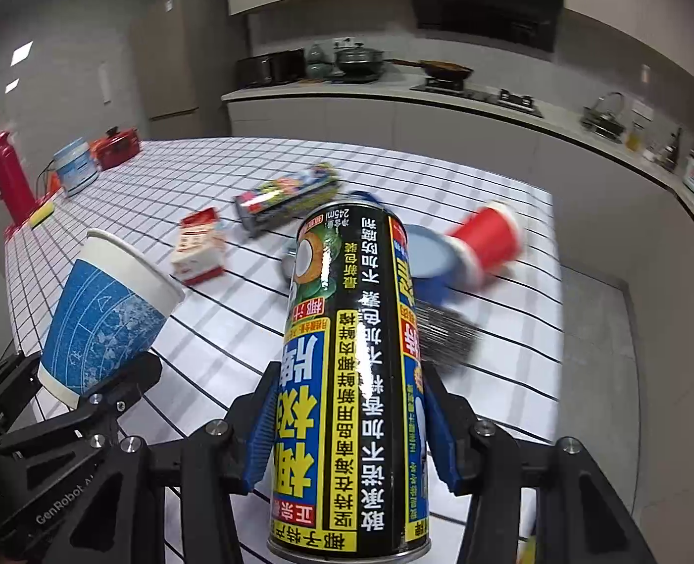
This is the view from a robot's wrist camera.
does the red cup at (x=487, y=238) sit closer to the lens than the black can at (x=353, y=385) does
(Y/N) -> N
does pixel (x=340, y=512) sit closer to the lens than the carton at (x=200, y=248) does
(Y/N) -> Y
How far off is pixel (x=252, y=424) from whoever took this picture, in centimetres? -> I'd say 7.6 centimetres.
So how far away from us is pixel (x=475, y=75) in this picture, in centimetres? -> 148.3 centimetres, roughly.
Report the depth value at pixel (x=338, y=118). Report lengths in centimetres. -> Approximately 160.8 centimetres.
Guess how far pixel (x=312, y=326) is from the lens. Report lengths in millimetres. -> Maybe 95 millimetres.
